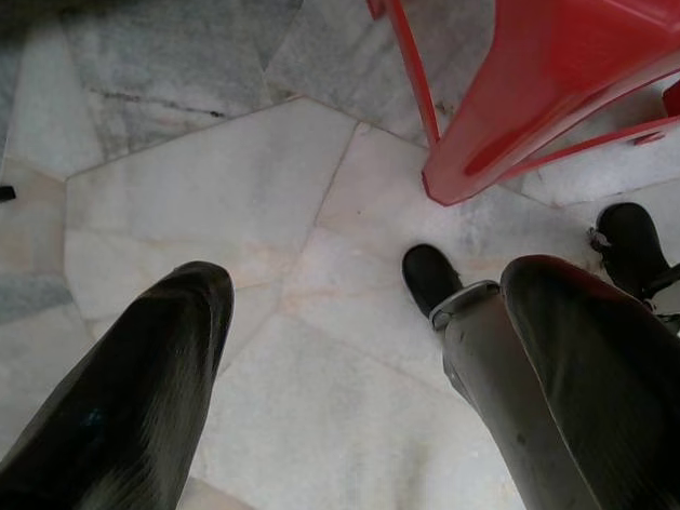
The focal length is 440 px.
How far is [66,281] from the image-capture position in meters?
0.720

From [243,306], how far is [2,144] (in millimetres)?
474

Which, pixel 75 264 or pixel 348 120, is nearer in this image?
pixel 348 120

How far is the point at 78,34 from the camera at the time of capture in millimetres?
677

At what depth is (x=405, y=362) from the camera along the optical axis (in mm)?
662

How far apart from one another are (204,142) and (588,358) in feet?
2.212

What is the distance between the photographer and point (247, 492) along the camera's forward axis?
710mm

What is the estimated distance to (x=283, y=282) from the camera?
673 mm

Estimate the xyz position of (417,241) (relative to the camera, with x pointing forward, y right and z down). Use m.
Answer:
(0.648, 0.115, -0.020)

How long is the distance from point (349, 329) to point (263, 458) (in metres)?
0.255

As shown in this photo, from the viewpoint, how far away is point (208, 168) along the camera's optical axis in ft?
2.206

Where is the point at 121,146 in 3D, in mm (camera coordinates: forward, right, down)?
(686, -341, -170)

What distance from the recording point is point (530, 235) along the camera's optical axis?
2.080 ft

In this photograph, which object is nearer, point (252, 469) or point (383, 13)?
point (383, 13)

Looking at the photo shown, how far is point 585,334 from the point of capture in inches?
2.85

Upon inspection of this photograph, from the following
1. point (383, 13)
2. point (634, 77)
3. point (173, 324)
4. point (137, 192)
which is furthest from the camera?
point (137, 192)

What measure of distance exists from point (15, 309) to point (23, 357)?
8.2 centimetres

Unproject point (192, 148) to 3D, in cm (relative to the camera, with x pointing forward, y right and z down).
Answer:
(67.2, -22.4, -16.3)

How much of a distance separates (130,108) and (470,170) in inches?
20.99

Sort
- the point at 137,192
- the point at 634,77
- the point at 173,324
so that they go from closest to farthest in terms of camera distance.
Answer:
the point at 173,324
the point at 634,77
the point at 137,192

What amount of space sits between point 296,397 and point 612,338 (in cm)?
66.2

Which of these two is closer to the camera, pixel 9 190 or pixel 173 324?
pixel 173 324

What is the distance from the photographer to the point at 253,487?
70.8 cm
